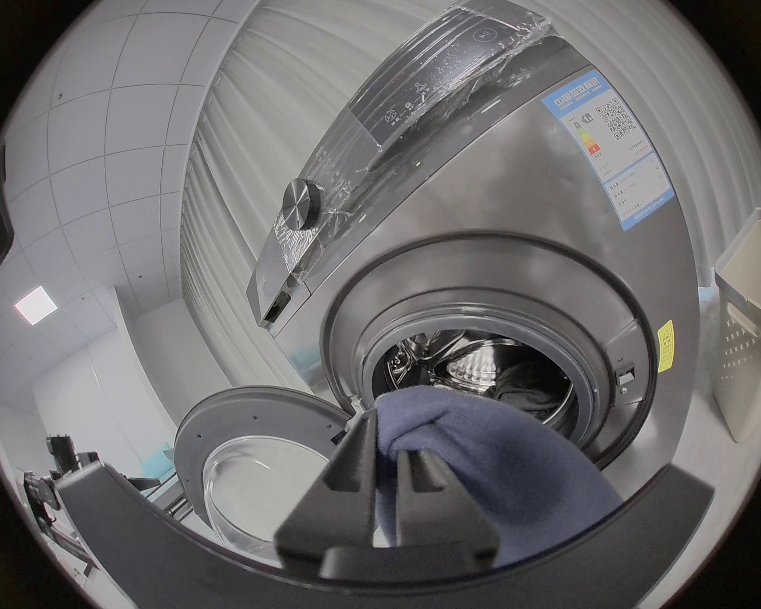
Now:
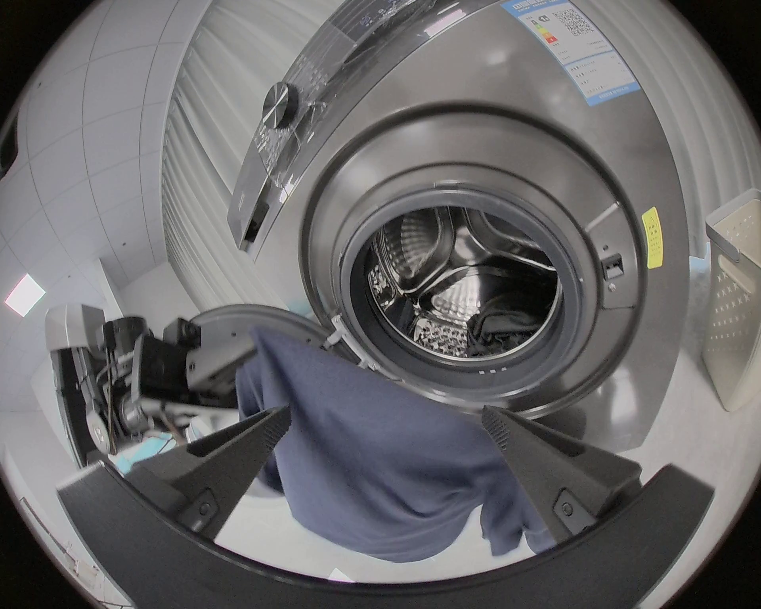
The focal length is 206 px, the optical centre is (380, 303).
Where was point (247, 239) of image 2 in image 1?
[268, 319]
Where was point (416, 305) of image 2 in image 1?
[432, 372]
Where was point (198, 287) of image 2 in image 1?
[212, 330]
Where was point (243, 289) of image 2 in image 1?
[257, 338]
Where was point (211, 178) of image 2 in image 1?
[230, 230]
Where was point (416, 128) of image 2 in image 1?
[441, 250]
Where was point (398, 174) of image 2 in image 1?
[422, 292]
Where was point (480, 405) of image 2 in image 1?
hidden
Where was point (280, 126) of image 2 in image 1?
[302, 228]
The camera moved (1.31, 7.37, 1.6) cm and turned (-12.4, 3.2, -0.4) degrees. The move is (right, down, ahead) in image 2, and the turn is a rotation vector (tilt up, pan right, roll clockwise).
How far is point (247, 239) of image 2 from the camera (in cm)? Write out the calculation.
Same point in image 1: (268, 319)
Lens distortion: too large to triangulate
Depth by eye ≈ 33.9 cm
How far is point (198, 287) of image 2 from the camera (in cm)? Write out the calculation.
Same point in image 1: (212, 330)
Lens distortion: too large to triangulate
Depth by eye ≈ 233.3 cm
